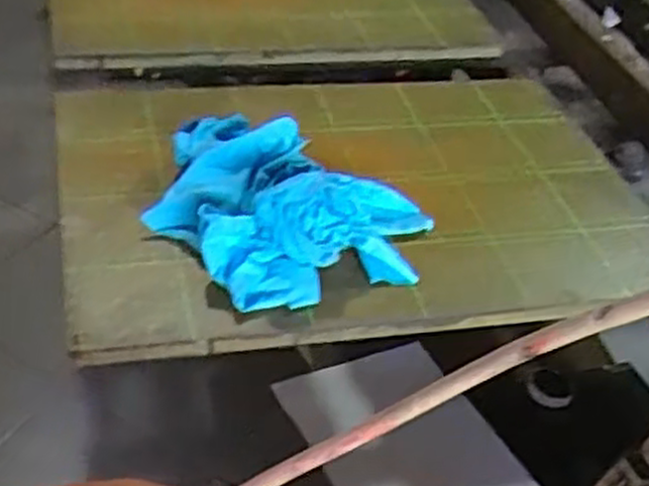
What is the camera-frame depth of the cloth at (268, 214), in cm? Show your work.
Edges: (140, 220), (433, 220)
Physical span parallel to the image plane ~ 26.5 cm
Span in the image = 433 - 140 = 293 px
Focal length ~ 800 px
Distance = focal length * physical span / span in the image = 800 * 26.5 / 293 = 72.4 cm
